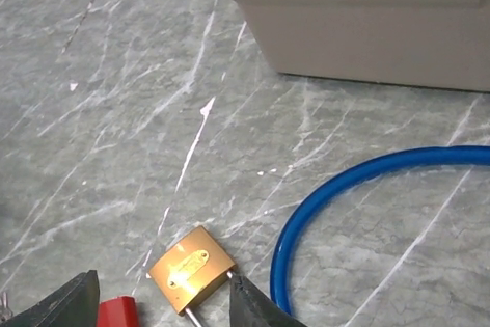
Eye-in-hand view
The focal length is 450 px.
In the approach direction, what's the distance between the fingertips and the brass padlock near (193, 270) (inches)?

4.3

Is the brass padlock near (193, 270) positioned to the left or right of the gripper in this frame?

right

